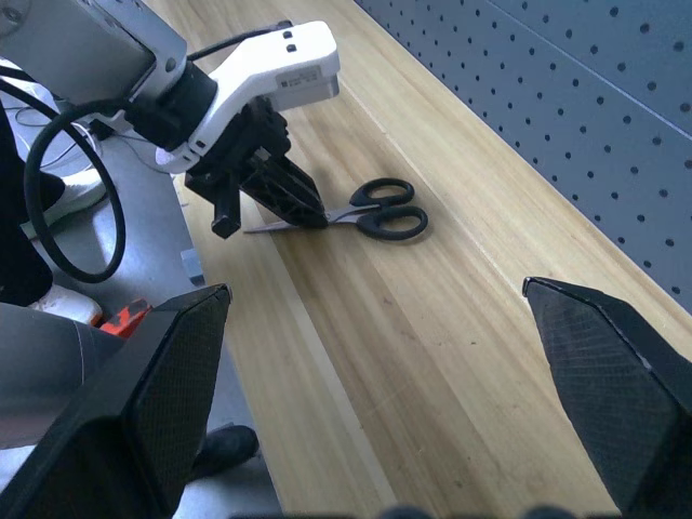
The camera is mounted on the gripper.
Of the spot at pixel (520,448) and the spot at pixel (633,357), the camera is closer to the spot at pixel (633,357).
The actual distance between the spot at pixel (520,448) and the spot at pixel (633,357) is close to 191 millimetres.
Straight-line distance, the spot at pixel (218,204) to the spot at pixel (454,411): 180 millimetres.
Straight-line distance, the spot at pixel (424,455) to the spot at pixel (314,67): 213 millimetres.
